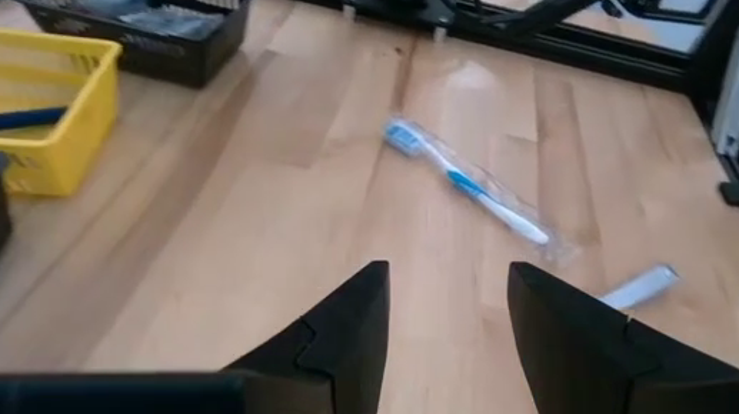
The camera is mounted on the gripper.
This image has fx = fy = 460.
tcp to the wrapped toothbrush seen at (x=466, y=183) along the approach axis, how far -> around 249 millimeters
Left/right offset of the wrapped toothbrush seen at (x=466, y=183) with respect to the end effector? -> 33 millimeters right
